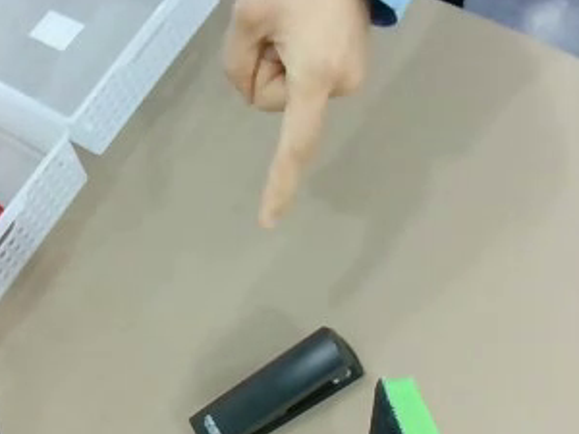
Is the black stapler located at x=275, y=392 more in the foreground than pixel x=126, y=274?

yes

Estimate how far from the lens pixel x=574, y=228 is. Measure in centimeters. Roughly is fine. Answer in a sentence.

In camera coordinates, pixel x=574, y=228 has a depth of 51 centimeters.

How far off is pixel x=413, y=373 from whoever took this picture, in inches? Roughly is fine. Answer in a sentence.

The range from the camera to pixel x=413, y=373 is 19 inches.

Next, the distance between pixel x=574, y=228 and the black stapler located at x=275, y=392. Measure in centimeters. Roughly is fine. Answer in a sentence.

Pixel x=574, y=228 and the black stapler located at x=275, y=392 sit about 26 centimeters from each other.

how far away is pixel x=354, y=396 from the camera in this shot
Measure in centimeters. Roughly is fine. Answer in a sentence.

From the lens, pixel x=354, y=396 is about 48 centimeters away.

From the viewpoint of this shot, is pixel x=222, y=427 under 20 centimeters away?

no

